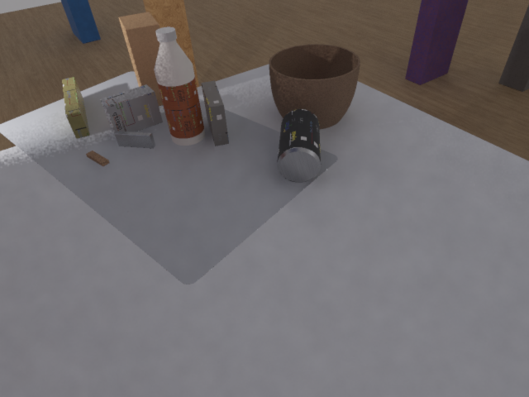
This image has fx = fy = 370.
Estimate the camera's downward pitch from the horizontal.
about 42°
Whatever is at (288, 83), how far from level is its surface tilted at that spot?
about 90°
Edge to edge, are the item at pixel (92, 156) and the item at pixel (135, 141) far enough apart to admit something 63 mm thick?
no
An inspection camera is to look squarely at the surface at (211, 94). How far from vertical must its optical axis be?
about 0°
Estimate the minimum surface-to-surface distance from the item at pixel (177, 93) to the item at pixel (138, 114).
about 50 mm
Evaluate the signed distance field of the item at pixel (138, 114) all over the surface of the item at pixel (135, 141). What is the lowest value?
about 21 mm
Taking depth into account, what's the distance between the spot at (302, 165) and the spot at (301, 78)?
about 160 mm
